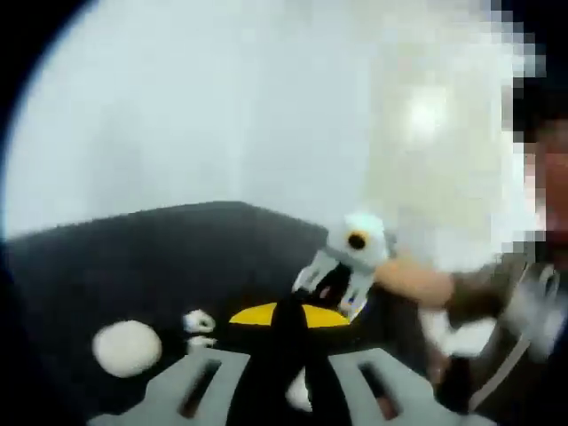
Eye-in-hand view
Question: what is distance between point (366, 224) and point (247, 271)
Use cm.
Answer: 19.3cm.

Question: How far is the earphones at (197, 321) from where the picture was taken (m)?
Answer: 0.144m.

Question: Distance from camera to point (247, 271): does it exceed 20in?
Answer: No.

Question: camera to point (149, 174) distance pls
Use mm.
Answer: 408mm.

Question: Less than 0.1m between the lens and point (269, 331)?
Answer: Yes.

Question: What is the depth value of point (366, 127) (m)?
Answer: 0.574m.

